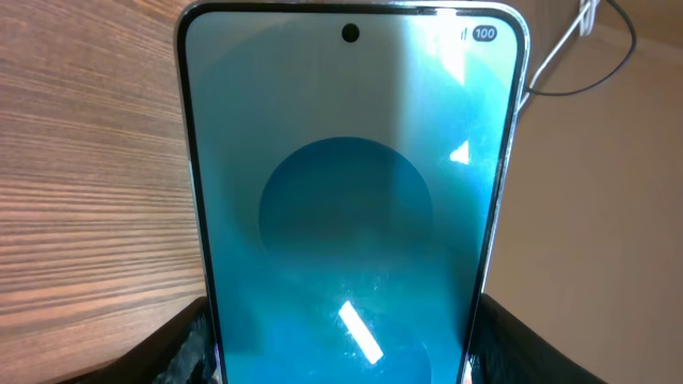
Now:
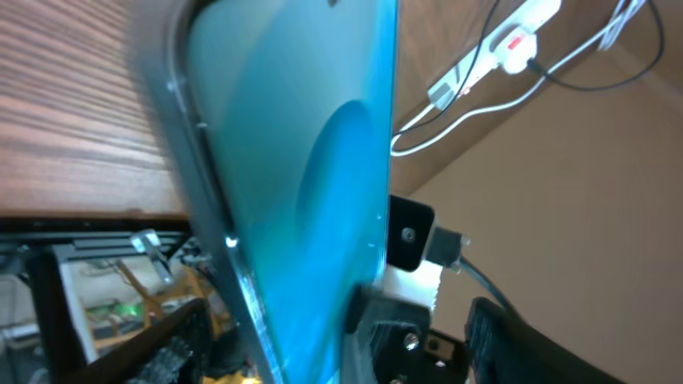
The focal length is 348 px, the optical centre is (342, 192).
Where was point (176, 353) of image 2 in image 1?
on the gripper
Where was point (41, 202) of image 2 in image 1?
[76, 363]
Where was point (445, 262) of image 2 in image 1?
moved
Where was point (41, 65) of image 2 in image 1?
[42, 256]
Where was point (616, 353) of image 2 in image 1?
out of view
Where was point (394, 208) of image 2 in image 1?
moved
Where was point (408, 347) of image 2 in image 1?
out of view
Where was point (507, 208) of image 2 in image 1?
[543, 217]
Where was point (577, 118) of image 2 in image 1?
[584, 107]
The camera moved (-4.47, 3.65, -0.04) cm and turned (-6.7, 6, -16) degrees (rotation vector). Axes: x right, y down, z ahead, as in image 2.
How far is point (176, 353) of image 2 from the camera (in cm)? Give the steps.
Same point in image 1: it moves with the camera, so can't triangulate
Depth by eye ≈ 7.6 cm
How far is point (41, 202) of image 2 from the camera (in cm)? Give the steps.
Same point in image 1: (76, 363)
Lens distortion: small
Without the rotation = (76, 363) rotated by (6.7, -6, 16) degrees = (-9, 241)
Disparity in x = -9 − 41 = -50 px
Pixels from centre = -9 − 342 = -351 px
Depth = (focal length × move right − pixels from centre × move ahead) ÷ disparity = (348 × (-4.47) − (-351) × (-0.04)) ÷ (-50) = (-1555.56 − 14.04) ÷ (-50) = -1569.6 ÷ (-50) = 31.4 cm
